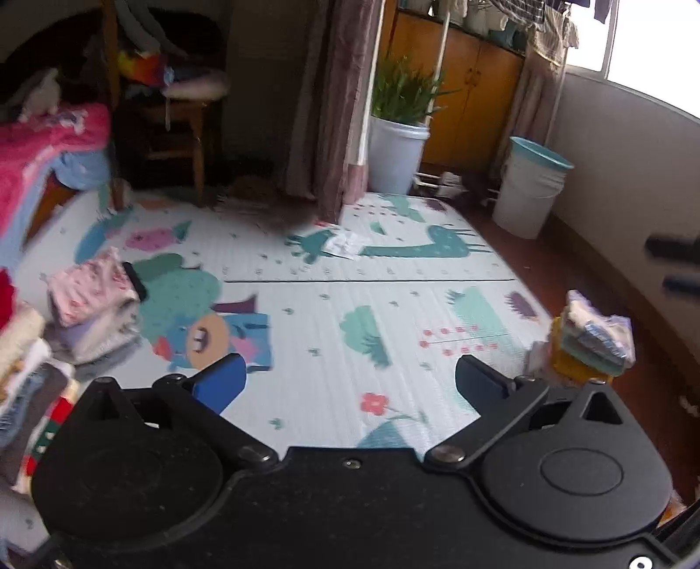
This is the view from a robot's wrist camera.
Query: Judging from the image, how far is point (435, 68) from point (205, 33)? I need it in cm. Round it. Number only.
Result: 125
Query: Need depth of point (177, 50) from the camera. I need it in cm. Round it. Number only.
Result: 95
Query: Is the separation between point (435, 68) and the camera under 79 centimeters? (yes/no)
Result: No.
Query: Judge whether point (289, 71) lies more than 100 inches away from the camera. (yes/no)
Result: No.
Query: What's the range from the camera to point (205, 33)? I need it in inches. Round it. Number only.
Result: 47
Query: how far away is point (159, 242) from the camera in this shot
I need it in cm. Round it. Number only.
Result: 97
